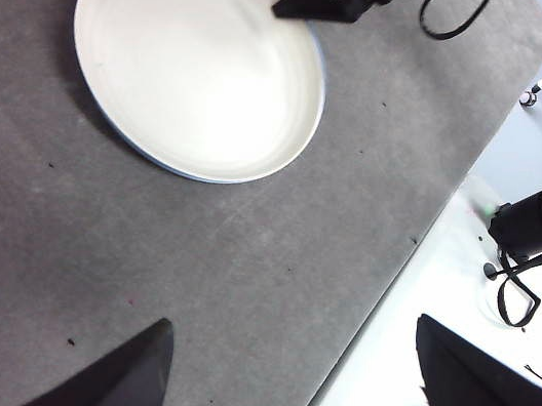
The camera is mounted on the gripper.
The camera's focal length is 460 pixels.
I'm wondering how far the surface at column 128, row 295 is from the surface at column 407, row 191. About 30.1 centimetres, straight-line.
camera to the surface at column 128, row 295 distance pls The depth is 32.3 centimetres.
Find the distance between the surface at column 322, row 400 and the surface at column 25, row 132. Around 29.2 centimetres.
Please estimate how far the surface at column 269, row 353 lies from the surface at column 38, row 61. Roughly 27.8 centimetres in a straight line.
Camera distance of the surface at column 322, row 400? About 35.8 centimetres from the camera.
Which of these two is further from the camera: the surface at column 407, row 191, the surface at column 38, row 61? Looks like the surface at column 407, row 191.
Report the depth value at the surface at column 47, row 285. 30.4 centimetres from the camera.
